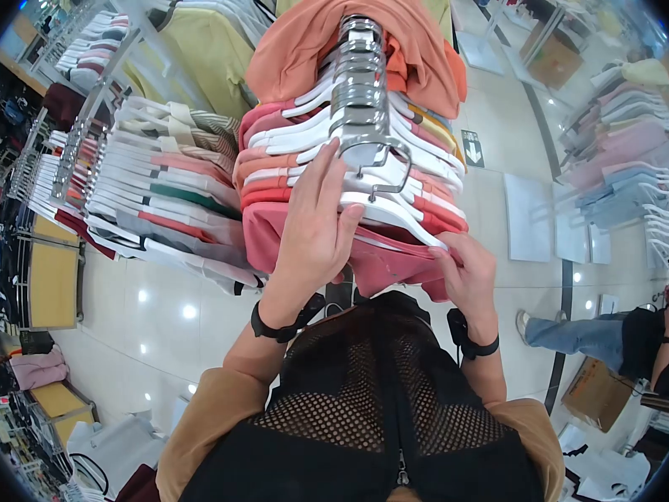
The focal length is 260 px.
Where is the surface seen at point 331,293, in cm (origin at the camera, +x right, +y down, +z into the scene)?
(-1.8, 22.5, 137.2)

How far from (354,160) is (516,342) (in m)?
1.991

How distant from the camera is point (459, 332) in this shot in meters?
0.362

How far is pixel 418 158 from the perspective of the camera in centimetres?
35.1

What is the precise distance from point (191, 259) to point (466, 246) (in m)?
0.443

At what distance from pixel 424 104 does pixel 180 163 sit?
17.85 inches

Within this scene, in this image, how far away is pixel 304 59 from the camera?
0.296 meters

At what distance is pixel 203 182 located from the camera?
0.434m

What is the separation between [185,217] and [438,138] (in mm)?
471

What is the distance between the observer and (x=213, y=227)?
0.456 metres

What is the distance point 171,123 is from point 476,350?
2.264ft

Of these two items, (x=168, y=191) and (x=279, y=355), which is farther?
(x=168, y=191)

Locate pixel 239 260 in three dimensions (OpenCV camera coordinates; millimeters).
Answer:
(-211, 21, 545)

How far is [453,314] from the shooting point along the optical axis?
1.246ft

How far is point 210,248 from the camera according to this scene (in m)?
0.450

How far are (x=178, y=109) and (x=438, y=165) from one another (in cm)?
50.0

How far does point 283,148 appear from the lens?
36.5 centimetres

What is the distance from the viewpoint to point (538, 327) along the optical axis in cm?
114.4

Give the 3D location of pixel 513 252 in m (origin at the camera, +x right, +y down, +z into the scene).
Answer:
(1.157, 0.015, 1.372)
